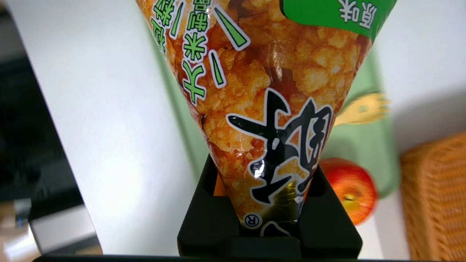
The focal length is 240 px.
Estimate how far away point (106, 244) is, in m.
0.299
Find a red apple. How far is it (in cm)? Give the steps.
Position in the image: (351, 189)
Edge pixels: (337, 157), (370, 214)
Apparent size = √((370 - 337)² + (214 - 157)²) = 66 px
Real size ≈ 7.4 cm
Distance = focal length × real size / apparent size = 240 × 7.4 / 66 = 26.9 cm
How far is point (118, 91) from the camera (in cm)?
29.4
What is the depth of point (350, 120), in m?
0.334
